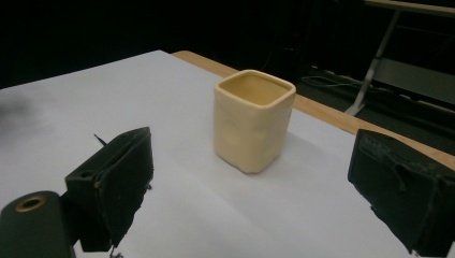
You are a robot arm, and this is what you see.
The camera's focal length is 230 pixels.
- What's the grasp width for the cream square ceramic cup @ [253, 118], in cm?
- Around 9.8 cm.
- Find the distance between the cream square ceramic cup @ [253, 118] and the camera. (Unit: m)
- Around 0.258 m.
